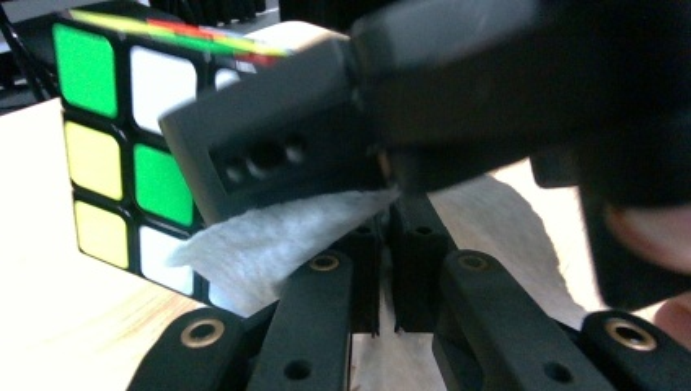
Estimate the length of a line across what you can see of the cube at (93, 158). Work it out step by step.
Physical span ≈ 1.3 cm
Endpoints: (91, 127), (96, 192)
Span in pixels = √((96 - 91)² + (192 - 127)²) = 65 px
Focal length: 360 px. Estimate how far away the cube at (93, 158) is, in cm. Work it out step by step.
Distance from the camera = focal length × physical span / span in pixels = 360 × 1.3 / 65 = 7.2 cm
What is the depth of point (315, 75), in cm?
4.1
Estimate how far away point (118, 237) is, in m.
0.074
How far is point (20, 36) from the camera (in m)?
0.813
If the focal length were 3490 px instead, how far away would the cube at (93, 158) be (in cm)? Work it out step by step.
Distance from the camera = focal length × physical span / span in pixels = 3490 × 1.3 / 65 = 69.8 cm
